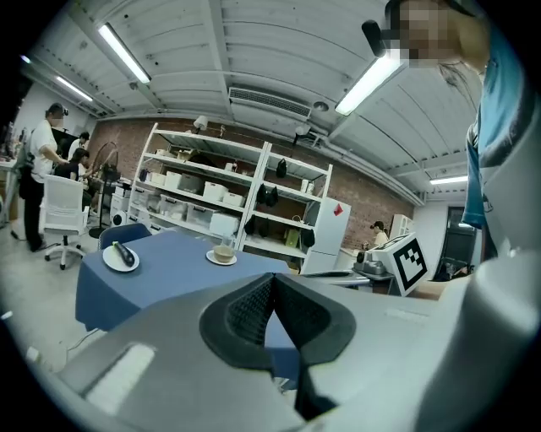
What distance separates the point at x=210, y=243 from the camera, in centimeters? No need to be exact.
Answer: 75 cm
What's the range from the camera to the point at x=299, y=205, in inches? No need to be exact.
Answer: 92 in
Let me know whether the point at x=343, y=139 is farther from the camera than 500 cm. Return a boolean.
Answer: false
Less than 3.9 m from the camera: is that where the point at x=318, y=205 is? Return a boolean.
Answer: true
